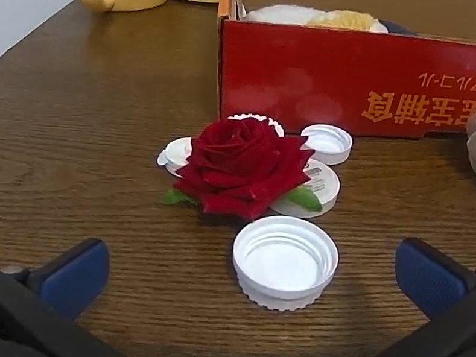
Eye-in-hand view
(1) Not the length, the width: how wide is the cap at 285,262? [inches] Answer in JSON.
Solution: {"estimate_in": 1.6}
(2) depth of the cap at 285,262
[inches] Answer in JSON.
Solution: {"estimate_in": 6.8}
